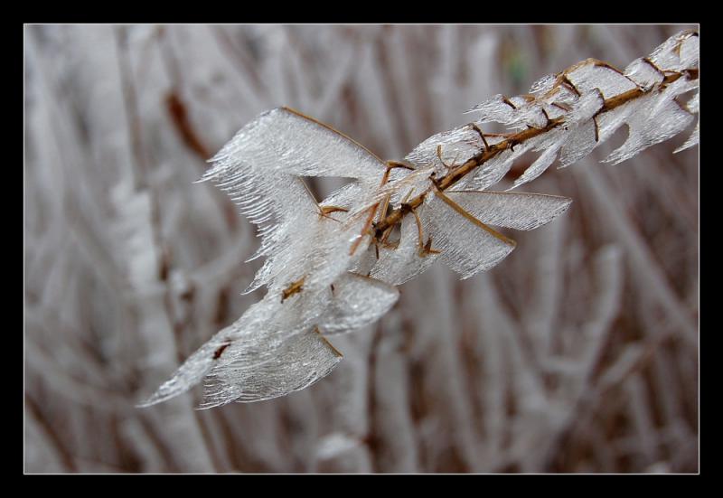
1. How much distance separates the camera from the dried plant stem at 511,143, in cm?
about 21.2 cm
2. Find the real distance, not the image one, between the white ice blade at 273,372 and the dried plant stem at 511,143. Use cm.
about 7.3 cm
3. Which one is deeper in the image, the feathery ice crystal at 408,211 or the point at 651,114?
the point at 651,114
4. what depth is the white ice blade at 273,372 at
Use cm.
about 19.8 cm
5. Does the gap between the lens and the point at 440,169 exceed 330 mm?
no
